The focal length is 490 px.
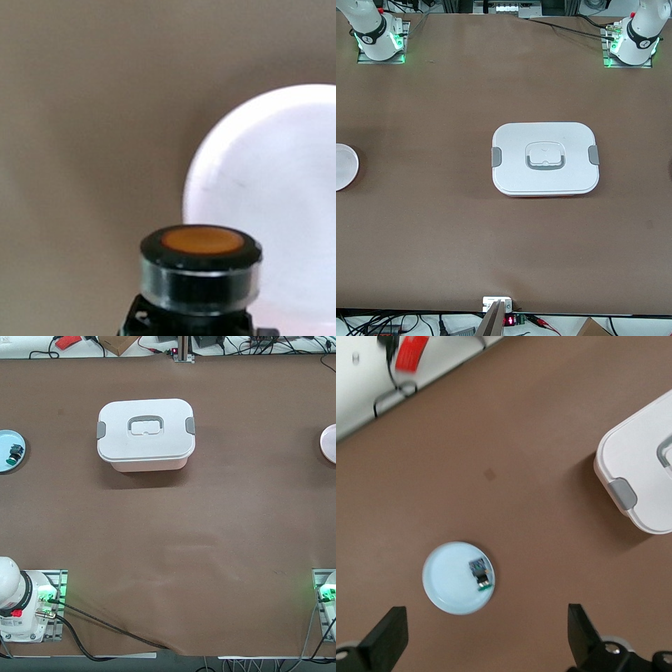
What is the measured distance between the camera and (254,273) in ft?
0.444

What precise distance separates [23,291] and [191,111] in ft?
0.783

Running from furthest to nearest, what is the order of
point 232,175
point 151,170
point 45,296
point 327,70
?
point 45,296 → point 151,170 → point 232,175 → point 327,70

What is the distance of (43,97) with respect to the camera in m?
0.397

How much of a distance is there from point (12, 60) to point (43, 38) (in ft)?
0.113

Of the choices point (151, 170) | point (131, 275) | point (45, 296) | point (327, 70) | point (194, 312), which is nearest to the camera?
point (194, 312)

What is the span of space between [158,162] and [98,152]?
5.1 centimetres

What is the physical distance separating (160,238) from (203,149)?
0.621 feet

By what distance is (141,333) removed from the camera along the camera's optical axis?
0.140m

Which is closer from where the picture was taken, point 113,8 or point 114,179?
point 113,8

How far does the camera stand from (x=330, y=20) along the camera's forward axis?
0.294 metres

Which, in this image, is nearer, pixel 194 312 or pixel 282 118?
pixel 194 312

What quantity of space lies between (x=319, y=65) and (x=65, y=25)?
0.619 feet

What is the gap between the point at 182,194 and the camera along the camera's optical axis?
36.6 centimetres

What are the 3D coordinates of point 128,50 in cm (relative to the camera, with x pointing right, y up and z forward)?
(-2.7, 8.4, 35.7)

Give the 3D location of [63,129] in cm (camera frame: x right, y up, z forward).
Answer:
(-8.1, 3.0, 39.6)

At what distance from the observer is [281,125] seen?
1.041 feet

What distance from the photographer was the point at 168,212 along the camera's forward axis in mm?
375

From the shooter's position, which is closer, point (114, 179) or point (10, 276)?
point (114, 179)

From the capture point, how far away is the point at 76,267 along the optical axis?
16.74 inches

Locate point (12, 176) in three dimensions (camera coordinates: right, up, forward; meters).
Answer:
(-0.129, -0.007, 0.429)

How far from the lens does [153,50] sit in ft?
1.145

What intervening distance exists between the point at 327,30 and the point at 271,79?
0.155 ft
